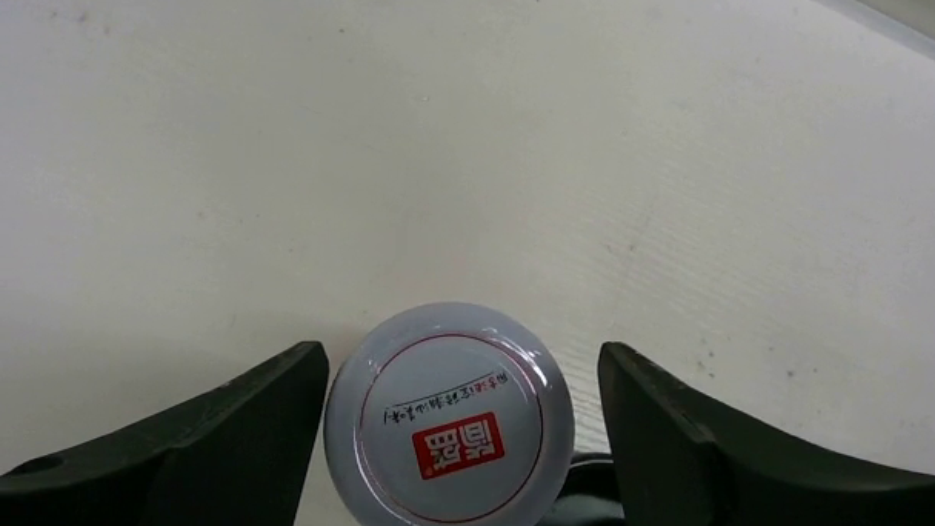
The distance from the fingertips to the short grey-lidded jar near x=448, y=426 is 0.017 meters.
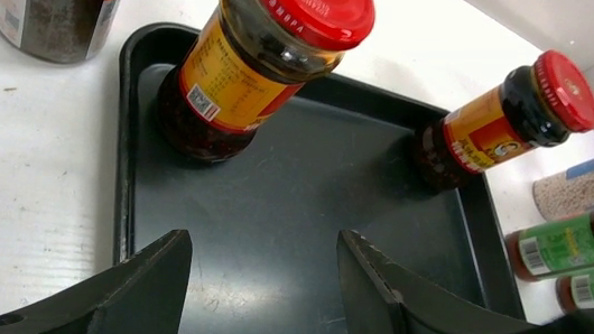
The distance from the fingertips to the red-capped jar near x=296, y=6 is 0.093 meters.
